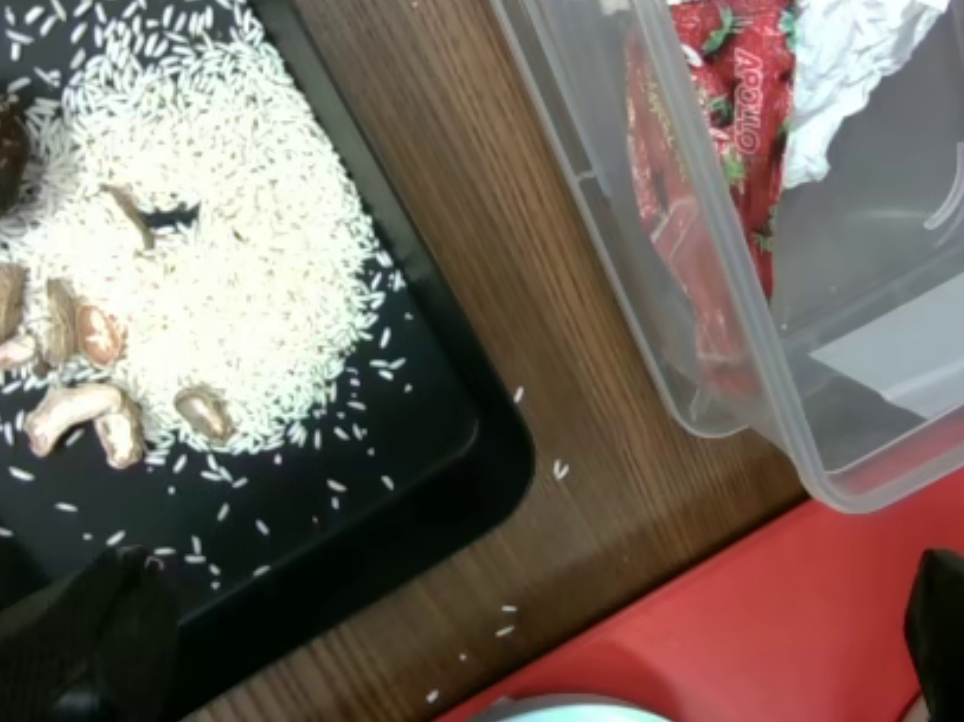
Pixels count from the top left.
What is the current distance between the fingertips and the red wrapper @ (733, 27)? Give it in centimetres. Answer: 21.2
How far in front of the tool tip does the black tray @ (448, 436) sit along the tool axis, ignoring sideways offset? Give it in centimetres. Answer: 16.3
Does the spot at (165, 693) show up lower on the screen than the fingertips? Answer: yes
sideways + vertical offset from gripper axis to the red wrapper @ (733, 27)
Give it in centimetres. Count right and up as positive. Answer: (6.3, 4.7)
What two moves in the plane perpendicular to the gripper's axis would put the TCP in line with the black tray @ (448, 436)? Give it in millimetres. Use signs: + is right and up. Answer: (-34, -91)
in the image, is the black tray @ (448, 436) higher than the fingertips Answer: yes
